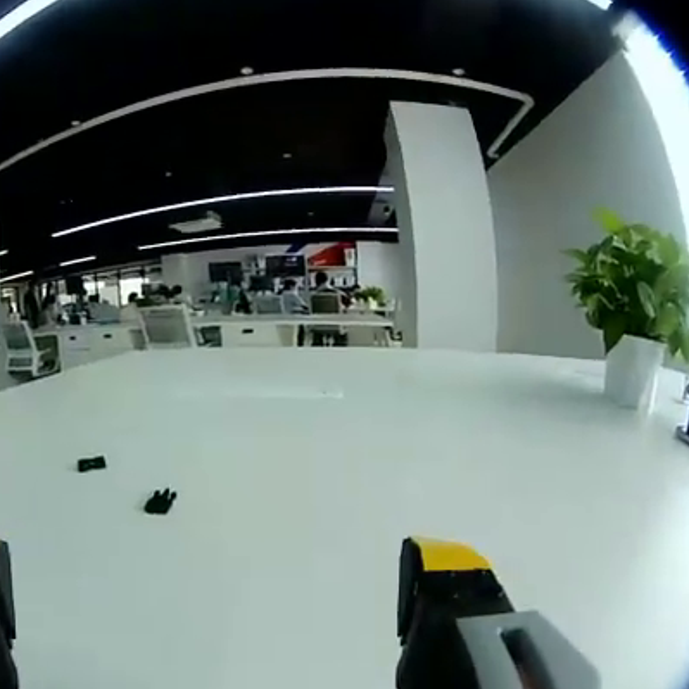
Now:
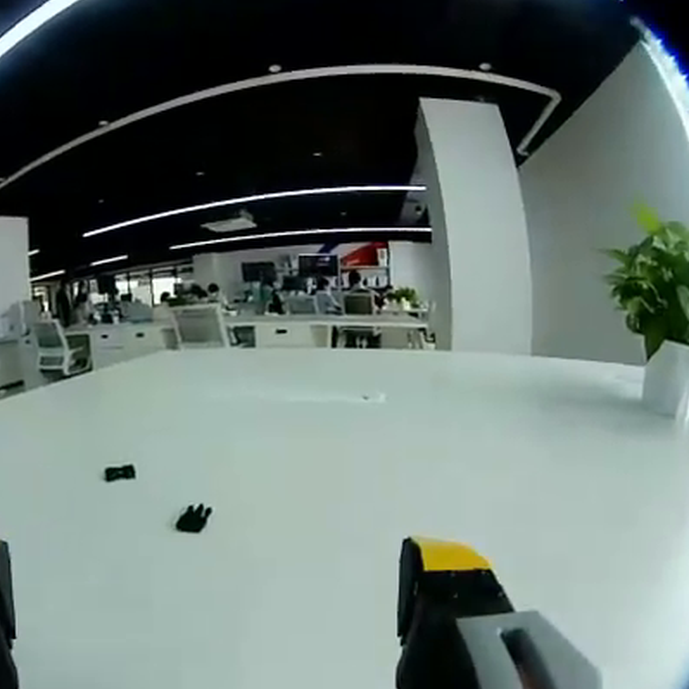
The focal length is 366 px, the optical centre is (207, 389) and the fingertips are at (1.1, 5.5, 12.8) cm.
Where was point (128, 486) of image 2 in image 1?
[100, 475]
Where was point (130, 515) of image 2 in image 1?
[104, 506]
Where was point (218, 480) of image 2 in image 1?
[188, 475]
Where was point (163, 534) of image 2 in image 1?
[137, 524]
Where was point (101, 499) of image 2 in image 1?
[75, 490]
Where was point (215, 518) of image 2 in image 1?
[182, 505]
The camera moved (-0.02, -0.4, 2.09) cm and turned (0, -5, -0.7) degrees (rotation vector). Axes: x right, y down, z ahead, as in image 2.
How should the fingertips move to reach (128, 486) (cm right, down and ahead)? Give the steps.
Same point in image 1: (100, 475)
Lens distortion: too large to triangulate
Depth ≈ 33.4 cm
Right of the camera ≈ -7.5 cm
Down from the camera ≈ 9.2 cm
Offset = (right, down, depth) - fingertips = (-7.5, 9.2, 33.4) - (1.1, 5.5, 12.8) = (-8.6, 3.7, 20.6) cm
Between the fingers? no
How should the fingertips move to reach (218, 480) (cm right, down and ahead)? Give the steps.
Same point in image 1: (188, 475)
Lens distortion: small
Without the rotation = (188, 475) rotated by (0, 5, 0.7) degrees = (219, 475)
Shift in y = 475 - 480 = -5 px, too small to triangulate
Depth ≈ 33.7 cm
Right of the camera ≈ 1.1 cm
Down from the camera ≈ 8.6 cm
Offset = (right, down, depth) - fingertips = (1.1, 8.6, 33.7) - (1.1, 5.5, 12.8) = (0.0, 3.1, 20.9) cm
Between the fingers? no
